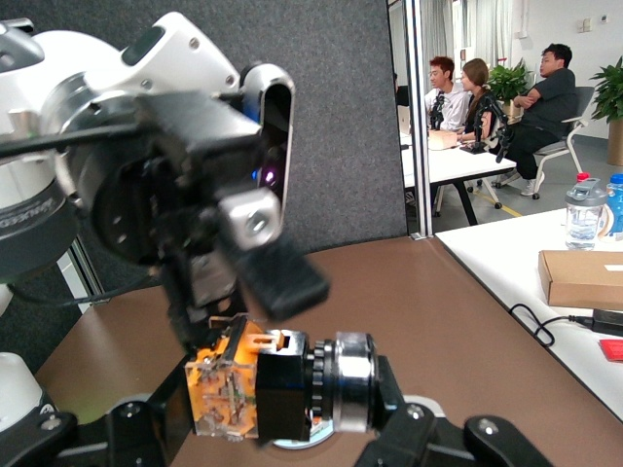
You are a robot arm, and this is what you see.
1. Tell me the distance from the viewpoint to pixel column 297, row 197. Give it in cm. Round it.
132 cm
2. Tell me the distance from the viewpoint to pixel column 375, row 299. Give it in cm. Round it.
103 cm
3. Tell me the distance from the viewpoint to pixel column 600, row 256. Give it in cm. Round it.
93 cm
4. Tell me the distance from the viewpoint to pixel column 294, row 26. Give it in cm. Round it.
114 cm
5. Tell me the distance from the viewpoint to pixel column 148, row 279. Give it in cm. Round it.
135 cm
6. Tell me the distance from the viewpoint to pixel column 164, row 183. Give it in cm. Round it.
18 cm
